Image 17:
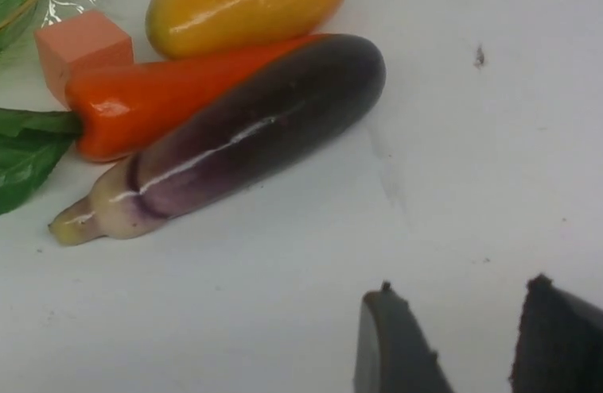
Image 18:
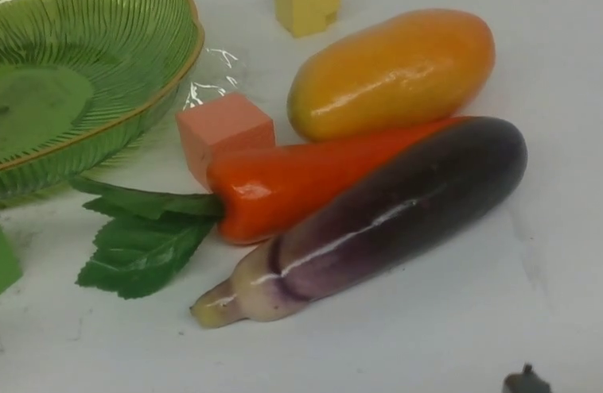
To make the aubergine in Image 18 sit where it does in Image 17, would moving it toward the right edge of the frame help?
no
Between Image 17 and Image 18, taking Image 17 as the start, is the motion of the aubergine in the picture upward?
no
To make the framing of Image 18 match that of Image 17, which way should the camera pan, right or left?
right
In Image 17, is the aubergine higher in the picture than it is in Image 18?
yes
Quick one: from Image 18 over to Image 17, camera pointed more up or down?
down
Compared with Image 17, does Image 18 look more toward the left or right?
left
